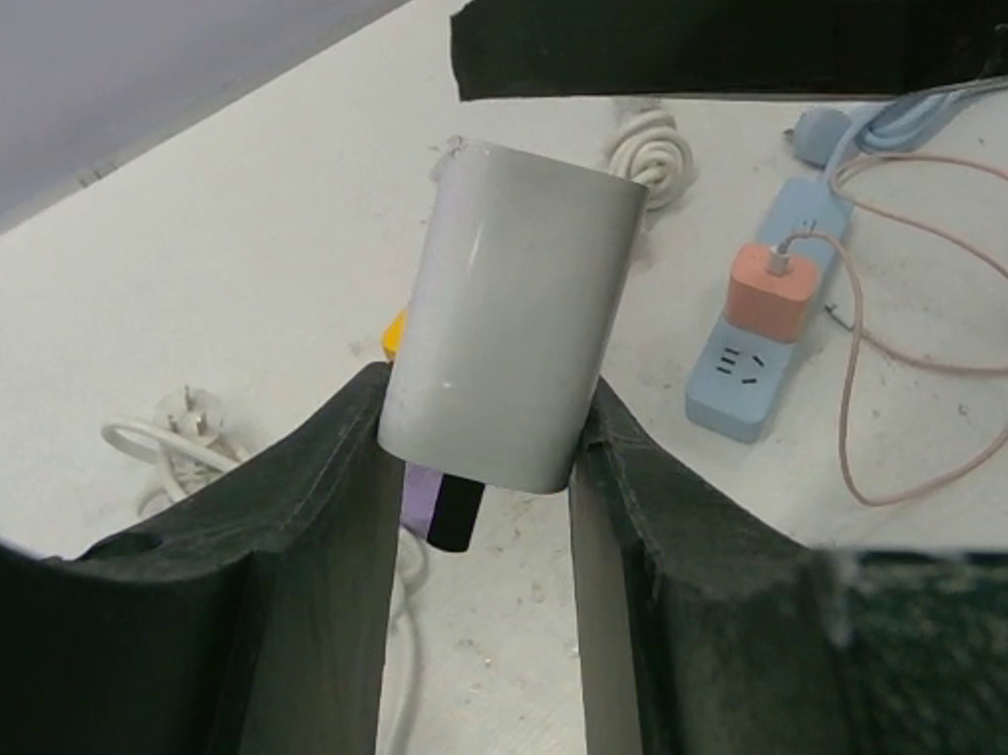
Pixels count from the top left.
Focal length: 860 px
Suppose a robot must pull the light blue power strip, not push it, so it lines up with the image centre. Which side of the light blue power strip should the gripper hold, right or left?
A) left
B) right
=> A)
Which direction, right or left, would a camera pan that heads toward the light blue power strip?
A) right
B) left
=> A)
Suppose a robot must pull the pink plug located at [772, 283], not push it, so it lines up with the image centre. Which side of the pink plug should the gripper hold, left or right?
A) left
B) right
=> A)
